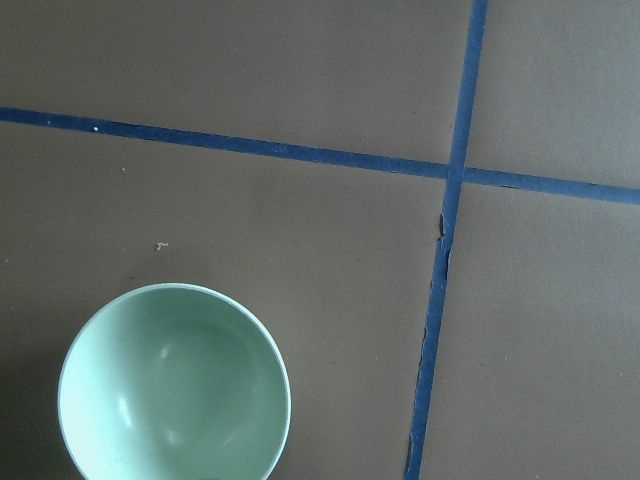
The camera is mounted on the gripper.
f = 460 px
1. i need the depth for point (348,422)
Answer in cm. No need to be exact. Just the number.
31
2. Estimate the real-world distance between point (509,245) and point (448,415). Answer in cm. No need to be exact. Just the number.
12
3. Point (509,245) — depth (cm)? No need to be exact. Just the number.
30
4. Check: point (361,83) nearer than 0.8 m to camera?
yes
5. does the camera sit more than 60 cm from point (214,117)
no
